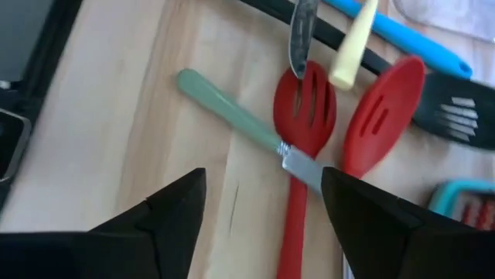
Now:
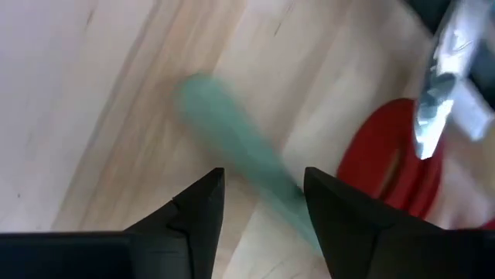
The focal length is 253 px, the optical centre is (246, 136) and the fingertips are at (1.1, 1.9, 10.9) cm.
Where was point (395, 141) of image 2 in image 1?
[294, 87]
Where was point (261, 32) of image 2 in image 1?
[208, 47]
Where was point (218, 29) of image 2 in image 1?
[186, 49]
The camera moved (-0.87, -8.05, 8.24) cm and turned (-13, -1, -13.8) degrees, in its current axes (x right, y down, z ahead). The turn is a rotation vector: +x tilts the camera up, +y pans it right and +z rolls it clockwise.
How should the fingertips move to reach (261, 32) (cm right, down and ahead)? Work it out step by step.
In image 1: (208, 47)
Lens distortion: small
Corrected for the turn = (208, 47) rotated by (13, 1, 13.8) degrees = (241, -31)
Disparity in y = -31 - 32 = -63 px
Pixels from centre = -31 - 136 = -167 px
Depth = (focal length * move down - pixels from centre * move ahead) / disparity = (253 * (-8.05) - (-167) * 8.24) / (-63) = (-2036.65 - (-1376.08)) / (-63) = -660.57 / (-63) = 10.5 cm
Right of the camera = (x - centre x) * depth / focal length = (261 - 246) * 10.5 / 253 = 0.6 cm
Down from the camera = (y - centre y) * depth / focal length = (32 - 136) * 10.5 / 253 = -4.3 cm
From the fingertips = (right, down, depth) - fingertips = (0.6, -4.3, 10.5) - (1.1, 1.9, 10.9) = (-0.5, -6.2, -0.4) cm
Between the fingers? no
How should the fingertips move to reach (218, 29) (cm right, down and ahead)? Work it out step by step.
In image 1: (186, 49)
Lens distortion: small
Corrected for the turn = (186, 49) rotated by (13, 1, 13.8) degrees = (216, -34)
Disparity in y = -34 - 29 = -63 px
Pixels from centre = -34 - 136 = -170 px
Depth = (focal length * move down - pixels from centre * move ahead) / disparity = (253 * (-8.05) - (-170) * 8.24) / (-63) = (-2036.65 - (-1400.8)) / (-63) = -635.85 / (-63) = 10.1 cm
Right of the camera = (x - centre x) * depth / focal length = (218 - 246) * 10.1 / 253 = -1.1 cm
Down from the camera = (y - centre y) * depth / focal length = (29 - 136) * 10.1 / 253 = -4.3 cm
From the fingertips = (right, down, depth) - fingertips = (-1.1, -4.3, 10.1) - (1.1, 1.9, 10.9) = (-2.2, -6.2, -0.8) cm
Between the fingers? no
